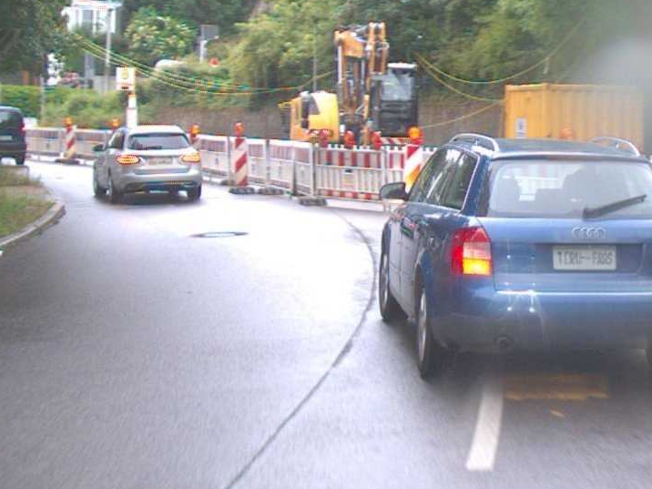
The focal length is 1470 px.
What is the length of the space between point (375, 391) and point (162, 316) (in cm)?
425

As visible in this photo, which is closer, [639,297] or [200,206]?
[639,297]

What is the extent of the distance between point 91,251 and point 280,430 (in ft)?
39.8

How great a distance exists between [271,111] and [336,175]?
29.2m

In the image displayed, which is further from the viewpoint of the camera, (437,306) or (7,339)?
(7,339)

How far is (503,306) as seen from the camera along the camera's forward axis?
7.96 meters

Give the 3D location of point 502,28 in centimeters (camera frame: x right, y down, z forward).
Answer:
(469, -551, 3915)

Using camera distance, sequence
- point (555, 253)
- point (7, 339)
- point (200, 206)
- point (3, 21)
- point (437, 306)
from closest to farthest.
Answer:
point (555, 253), point (437, 306), point (7, 339), point (3, 21), point (200, 206)

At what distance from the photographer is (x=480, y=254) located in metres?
7.74

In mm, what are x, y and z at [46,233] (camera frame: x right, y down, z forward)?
(-4115, -189, 22989)

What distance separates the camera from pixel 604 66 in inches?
1335

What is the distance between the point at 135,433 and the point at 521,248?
2.19 m

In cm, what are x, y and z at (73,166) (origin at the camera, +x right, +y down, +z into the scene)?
(-830, -255, 5088)

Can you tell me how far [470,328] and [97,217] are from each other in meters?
18.8

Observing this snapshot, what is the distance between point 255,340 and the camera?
10.9 m

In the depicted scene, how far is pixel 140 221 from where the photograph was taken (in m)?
24.8

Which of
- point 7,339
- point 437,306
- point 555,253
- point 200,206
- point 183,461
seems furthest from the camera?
point 200,206

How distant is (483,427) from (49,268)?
10723 millimetres

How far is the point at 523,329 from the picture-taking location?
7.95 metres

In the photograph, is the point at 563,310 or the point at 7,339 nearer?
the point at 563,310

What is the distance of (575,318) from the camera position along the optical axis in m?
7.88

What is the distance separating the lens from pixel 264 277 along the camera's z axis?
15490mm

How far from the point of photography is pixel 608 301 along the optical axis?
7922 millimetres
